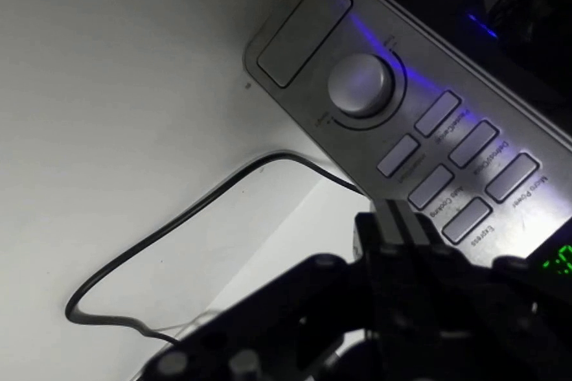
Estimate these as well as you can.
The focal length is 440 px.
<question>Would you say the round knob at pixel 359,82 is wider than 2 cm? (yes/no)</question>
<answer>yes</answer>
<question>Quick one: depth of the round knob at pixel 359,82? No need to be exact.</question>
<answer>22 cm</answer>
